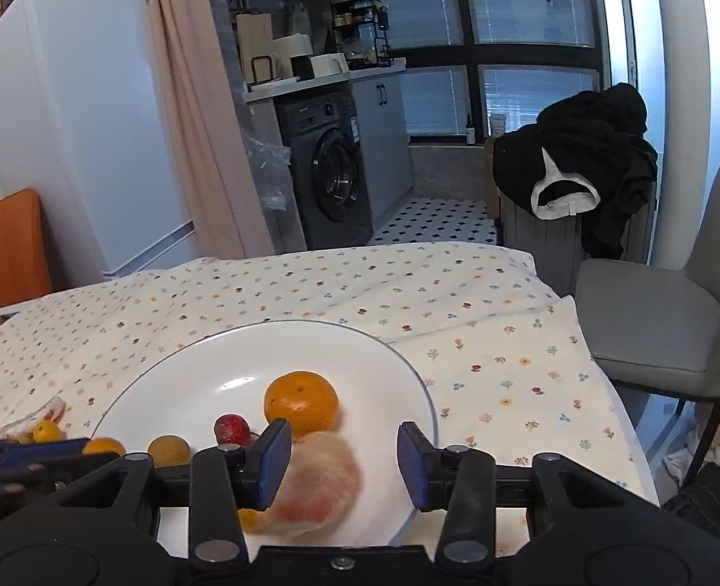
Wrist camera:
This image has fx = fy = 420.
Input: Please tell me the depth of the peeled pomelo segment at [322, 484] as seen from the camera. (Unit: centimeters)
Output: 18.5 cm
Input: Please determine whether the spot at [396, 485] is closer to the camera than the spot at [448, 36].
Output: yep
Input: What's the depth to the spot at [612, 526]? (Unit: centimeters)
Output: 5.4 cm
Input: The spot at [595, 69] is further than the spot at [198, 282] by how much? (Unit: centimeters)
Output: 144.4 cm
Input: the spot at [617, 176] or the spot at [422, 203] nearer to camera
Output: the spot at [617, 176]
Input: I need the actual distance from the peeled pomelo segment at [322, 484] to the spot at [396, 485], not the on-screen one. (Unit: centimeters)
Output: 3.5 cm
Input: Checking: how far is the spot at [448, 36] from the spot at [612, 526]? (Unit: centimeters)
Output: 276.9 cm
